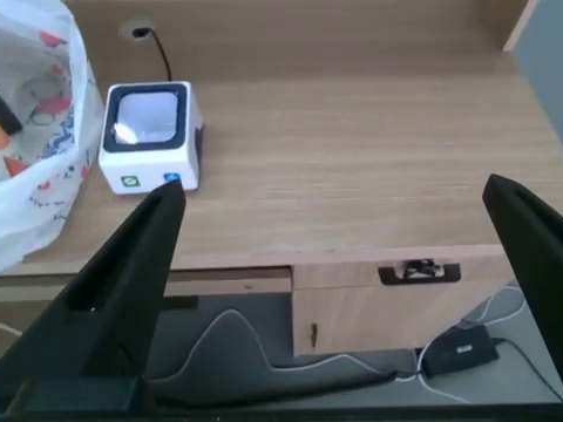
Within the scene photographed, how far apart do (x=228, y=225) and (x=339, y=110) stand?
0.220 metres

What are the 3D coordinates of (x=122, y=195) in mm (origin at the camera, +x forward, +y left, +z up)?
(444, 180, 18)

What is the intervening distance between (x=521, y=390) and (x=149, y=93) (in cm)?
115.7

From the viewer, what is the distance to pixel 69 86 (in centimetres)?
53.1

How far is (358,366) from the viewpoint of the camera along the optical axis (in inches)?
40.76

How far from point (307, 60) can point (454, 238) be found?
32.9 centimetres

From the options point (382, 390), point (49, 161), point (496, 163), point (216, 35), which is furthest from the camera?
point (382, 390)

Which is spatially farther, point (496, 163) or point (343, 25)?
point (343, 25)

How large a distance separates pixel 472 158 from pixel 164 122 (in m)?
0.370

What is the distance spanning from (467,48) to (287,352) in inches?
33.43

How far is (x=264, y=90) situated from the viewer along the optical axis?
1.734 feet

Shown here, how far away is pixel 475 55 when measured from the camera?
1.841 feet

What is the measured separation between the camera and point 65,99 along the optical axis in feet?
1.728

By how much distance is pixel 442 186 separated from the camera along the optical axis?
45.0 cm

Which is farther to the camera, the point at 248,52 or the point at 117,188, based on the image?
the point at 248,52

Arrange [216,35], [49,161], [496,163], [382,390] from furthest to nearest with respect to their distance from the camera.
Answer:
[382,390] → [216,35] → [496,163] → [49,161]

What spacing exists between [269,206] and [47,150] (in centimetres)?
27.5

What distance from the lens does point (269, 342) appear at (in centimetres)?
106.5

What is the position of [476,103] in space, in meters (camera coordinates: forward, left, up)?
(0.513, -0.271, 0.149)

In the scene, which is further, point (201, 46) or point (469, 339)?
point (469, 339)

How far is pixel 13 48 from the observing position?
50.0 centimetres

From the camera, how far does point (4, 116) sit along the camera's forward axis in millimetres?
474

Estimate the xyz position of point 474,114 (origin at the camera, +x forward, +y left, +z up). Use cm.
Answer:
(50.3, -26.3, 13.2)
